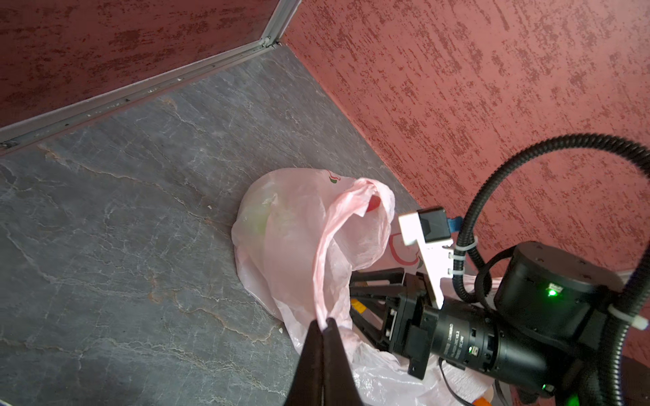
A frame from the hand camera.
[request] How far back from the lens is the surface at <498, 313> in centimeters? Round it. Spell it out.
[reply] Twenty-two centimetres
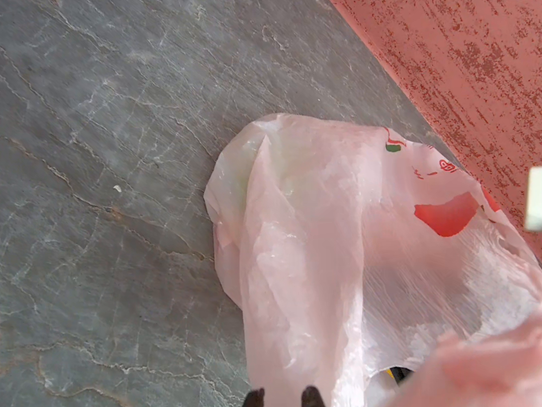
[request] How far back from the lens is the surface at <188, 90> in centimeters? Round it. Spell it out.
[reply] Thirty-two centimetres
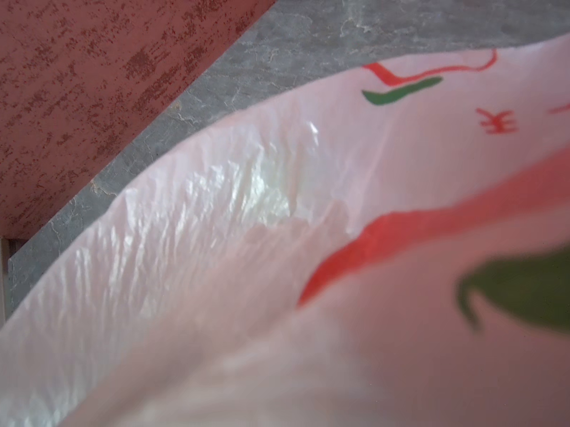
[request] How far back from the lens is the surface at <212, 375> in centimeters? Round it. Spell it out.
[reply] Nine centimetres
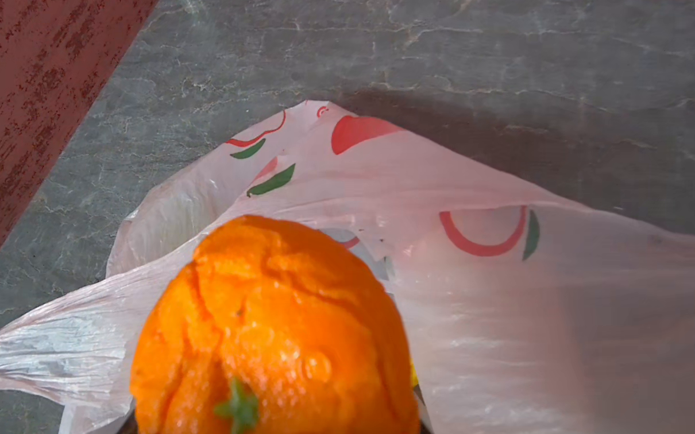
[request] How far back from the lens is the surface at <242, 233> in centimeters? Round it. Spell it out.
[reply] Eight centimetres
